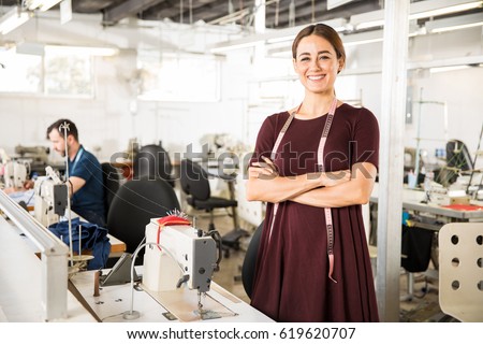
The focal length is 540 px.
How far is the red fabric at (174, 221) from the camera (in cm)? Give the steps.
Endpoints: (157, 221), (189, 220)
True size ≈ 9.5 cm
Size in the image = √((189 − 157)² + (221 − 220)²) = 32 px
Distance from the camera = focal length × true size / size in the image = 540 × 9.5 / 32 = 160.3 cm
